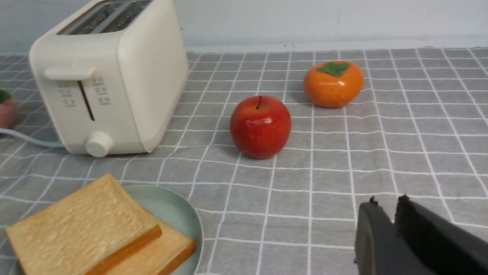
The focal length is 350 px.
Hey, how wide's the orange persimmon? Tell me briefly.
8.6 centimeters
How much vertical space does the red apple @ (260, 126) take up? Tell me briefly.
I'd say 7.0 centimeters.
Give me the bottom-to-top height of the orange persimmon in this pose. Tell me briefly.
Its top is 5.9 centimeters up.
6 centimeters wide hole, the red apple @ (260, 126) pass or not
no
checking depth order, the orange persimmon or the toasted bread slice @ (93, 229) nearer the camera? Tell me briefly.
Pretty sure it's the toasted bread slice.
